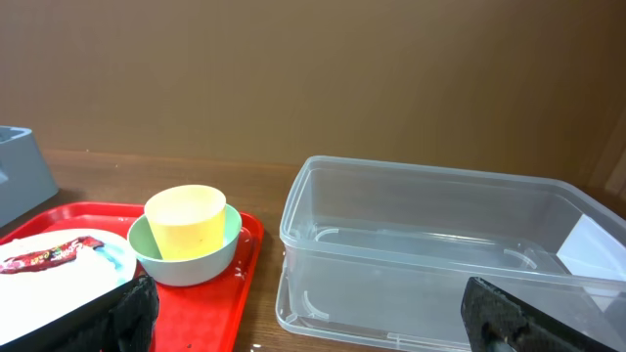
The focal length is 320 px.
To move the red wrapper onto the spot of the yellow cup by the shortest path, which way does it go in the image, left or right? Answer in JSON. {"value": "right"}
Printed on a clear overhead transparency and flipped over, which side of the yellow cup would the red wrapper show up on, right or left? Answer in JSON. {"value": "right"}
